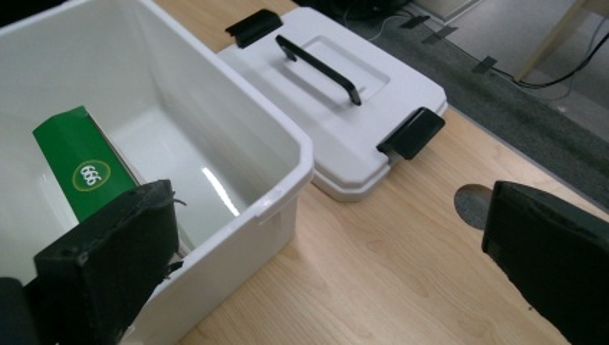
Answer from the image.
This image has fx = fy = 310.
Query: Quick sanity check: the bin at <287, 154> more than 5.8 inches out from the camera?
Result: Yes.
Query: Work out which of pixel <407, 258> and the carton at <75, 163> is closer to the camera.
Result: The carton at <75, 163>.
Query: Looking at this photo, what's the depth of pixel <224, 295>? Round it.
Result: 10 inches.
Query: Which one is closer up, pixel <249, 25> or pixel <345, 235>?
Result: Pixel <345, 235>.
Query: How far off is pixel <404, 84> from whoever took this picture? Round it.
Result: 13 inches.
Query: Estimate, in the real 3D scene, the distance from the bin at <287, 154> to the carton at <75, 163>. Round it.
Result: 5 inches.
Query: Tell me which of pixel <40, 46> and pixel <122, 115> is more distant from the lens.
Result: Pixel <122, 115>.
